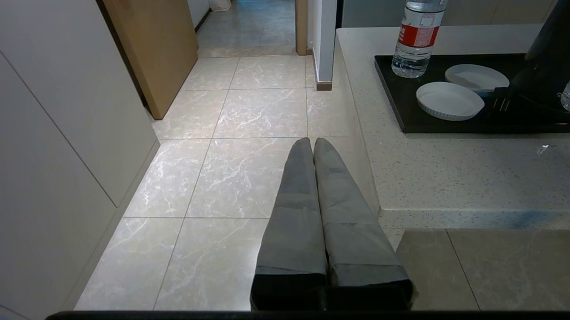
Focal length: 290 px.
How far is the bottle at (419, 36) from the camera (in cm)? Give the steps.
True span: about 6.2 cm
Opposite edges: (399, 32), (434, 40)
Span in the image = sqrt((434 - 399)^2 + (40 - 32)^2) = 36 px
Depth = focal length * true span / span in the image = 290 * 6.2 / 36 = 49.9 cm
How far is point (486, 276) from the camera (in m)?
1.112
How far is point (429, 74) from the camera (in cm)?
57.1
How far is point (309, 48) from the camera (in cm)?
277.1
